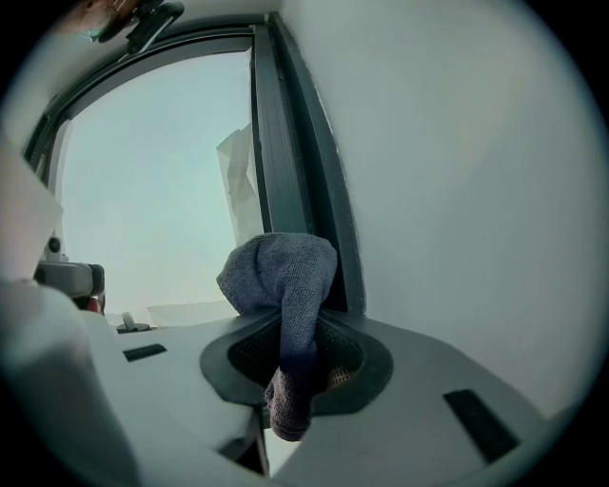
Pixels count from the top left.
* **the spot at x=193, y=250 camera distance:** 256 millimetres
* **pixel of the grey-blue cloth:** x=282, y=270
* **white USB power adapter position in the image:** can't see any white USB power adapter
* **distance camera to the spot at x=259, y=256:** 107 millimetres
